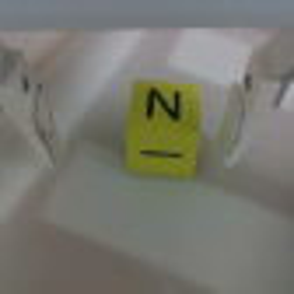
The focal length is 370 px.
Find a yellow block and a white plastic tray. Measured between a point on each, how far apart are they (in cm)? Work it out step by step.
Yellow block: at (166, 127), depth: about 16.2 cm
White plastic tray: at (71, 218), depth: about 16.9 cm
Offset across the image: about 6.0 cm
Depth offset = 16.9 - 16.2 = 0.7 cm
Distance = sqrt(offset across the image^2 + depth offset^2) = sqrt(6.0^2 + 0.7^2) = 6.0 cm
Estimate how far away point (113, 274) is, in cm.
15.5
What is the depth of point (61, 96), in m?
0.211
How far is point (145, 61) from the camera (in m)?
0.233
